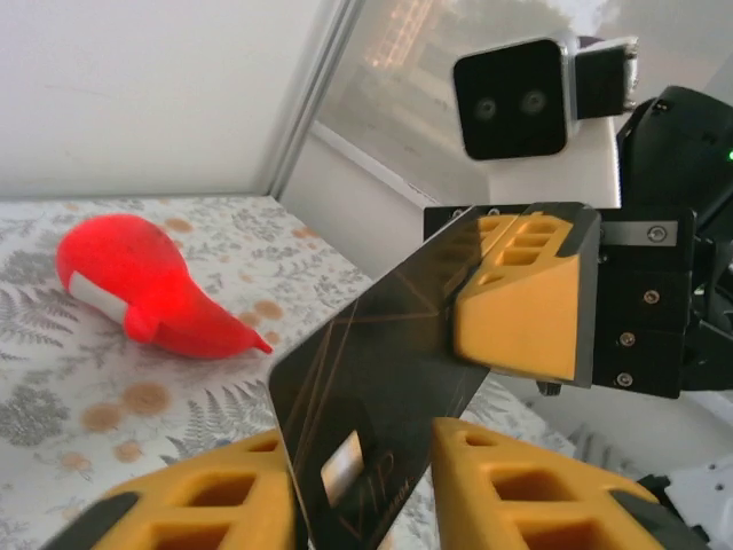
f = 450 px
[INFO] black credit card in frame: YES.
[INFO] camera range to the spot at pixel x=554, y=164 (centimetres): 17.7
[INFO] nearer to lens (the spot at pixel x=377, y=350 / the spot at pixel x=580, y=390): spot at pixel x=377, y=350
